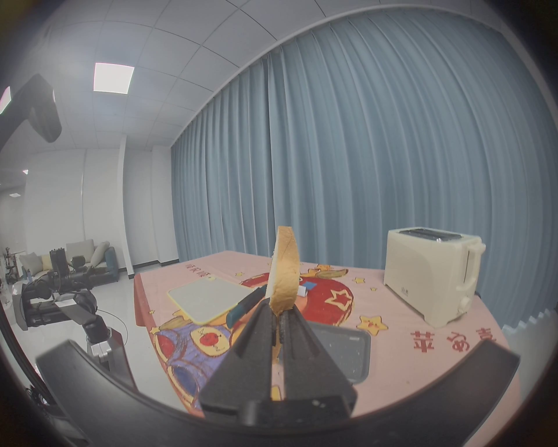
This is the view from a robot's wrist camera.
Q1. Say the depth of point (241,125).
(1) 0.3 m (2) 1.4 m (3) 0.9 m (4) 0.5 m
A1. 2

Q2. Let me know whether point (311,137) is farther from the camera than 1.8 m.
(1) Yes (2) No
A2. 2

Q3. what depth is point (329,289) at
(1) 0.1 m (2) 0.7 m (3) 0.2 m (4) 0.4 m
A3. 4

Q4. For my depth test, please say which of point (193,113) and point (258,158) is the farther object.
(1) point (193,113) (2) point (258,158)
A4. 1

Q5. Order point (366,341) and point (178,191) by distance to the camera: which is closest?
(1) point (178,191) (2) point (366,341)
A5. 2

